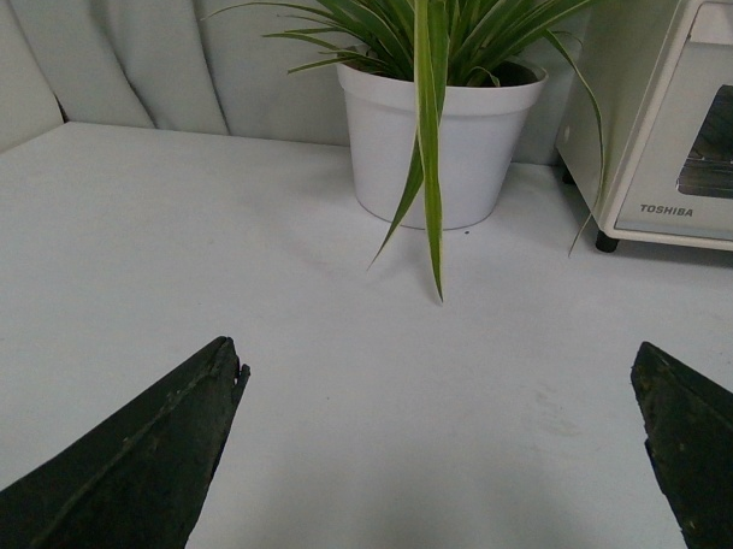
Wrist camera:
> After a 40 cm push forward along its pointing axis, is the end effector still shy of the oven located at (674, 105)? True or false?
False.
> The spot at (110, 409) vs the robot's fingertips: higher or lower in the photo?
In the photo, the spot at (110, 409) appears lower than the robot's fingertips.
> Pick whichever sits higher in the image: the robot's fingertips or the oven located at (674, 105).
The oven located at (674, 105) is higher in the image.
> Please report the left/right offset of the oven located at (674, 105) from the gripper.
Roughly 0.183 m to the right.
